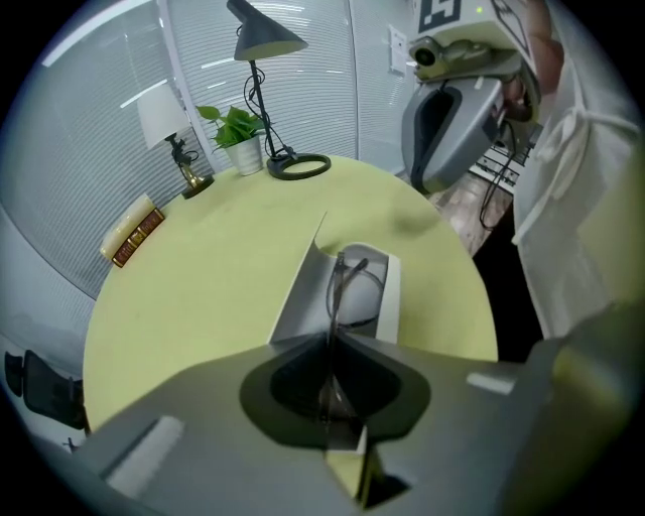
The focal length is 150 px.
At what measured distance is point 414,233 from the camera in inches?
7.18

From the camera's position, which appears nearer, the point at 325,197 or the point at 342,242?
the point at 342,242

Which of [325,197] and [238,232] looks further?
[325,197]

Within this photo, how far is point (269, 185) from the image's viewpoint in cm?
31.9

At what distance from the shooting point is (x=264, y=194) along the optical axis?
0.974 ft

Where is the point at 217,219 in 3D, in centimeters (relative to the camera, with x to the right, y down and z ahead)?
(-21.9, -7.8, 26.8)

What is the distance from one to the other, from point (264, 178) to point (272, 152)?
10.5 centimetres

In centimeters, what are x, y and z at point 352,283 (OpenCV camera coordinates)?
(2.8, 2.7, 15.0)

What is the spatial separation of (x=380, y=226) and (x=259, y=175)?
14.33 inches

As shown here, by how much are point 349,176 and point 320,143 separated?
2.773ft

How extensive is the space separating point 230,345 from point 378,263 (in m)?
0.172

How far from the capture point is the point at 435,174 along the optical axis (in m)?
0.082

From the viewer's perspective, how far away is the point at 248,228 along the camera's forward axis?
0.757ft

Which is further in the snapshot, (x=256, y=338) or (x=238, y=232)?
(x=238, y=232)

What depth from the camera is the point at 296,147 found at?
0.807 m

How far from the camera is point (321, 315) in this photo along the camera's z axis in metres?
0.137

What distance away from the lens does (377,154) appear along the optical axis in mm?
1271

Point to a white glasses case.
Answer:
(385,307)
